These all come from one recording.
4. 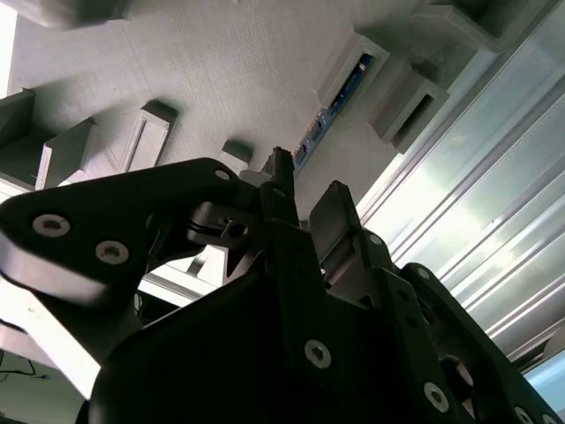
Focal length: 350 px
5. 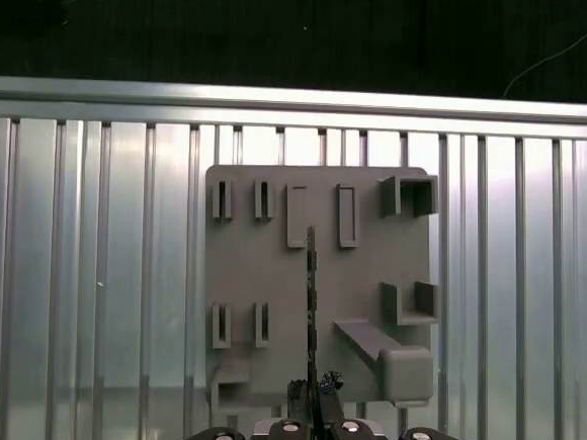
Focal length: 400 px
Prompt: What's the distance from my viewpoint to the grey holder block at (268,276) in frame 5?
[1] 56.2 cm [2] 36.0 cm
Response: 2

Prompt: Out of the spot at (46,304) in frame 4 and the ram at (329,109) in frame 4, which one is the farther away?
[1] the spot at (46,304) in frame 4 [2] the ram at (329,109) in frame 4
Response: 2

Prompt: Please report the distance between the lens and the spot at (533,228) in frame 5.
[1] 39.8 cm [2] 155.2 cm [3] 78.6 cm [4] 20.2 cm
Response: 1

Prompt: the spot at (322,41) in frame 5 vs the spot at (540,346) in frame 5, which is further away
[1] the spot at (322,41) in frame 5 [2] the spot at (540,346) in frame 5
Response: 1

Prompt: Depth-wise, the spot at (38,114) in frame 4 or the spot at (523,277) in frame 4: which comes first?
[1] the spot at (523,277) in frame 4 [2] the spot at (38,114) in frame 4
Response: 2

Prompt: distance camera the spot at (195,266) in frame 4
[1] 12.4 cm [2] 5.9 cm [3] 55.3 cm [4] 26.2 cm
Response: 4

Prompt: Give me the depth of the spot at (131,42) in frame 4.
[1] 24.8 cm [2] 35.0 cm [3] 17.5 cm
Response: 3

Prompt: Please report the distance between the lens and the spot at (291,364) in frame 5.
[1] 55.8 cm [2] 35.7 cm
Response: 2

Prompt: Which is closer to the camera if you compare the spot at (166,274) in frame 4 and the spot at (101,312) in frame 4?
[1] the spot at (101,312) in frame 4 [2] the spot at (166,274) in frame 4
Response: 1

